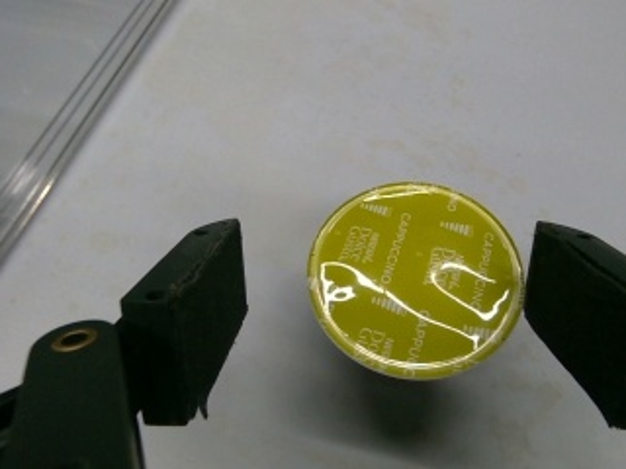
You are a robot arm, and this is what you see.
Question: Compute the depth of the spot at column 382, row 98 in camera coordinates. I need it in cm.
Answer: 18.4 centimeters.

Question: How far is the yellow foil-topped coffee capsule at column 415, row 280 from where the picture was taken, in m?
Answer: 0.099 meters.

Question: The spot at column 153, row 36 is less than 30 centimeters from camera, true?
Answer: Yep.

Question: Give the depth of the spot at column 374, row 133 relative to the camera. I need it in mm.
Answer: 174 millimeters.

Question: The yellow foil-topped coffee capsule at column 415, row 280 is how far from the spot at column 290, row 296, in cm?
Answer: 5.3 centimeters.

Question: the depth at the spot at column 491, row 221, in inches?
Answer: 3.9 inches.

